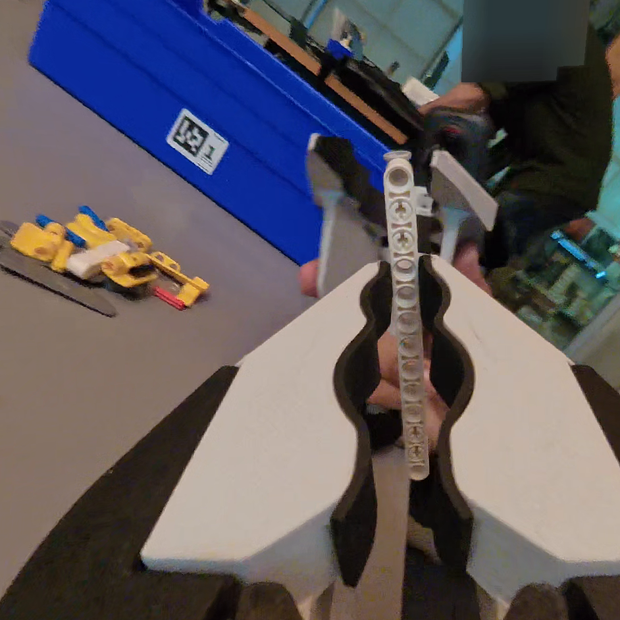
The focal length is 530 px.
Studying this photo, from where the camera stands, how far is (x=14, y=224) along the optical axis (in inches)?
10.49

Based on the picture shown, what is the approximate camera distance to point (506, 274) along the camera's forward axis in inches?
177.74

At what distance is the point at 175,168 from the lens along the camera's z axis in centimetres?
44.0

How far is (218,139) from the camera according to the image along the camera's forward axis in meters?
0.420

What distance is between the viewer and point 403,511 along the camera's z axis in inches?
10.02

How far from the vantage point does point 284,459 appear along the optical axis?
7.9 cm

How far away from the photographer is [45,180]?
1.050 feet
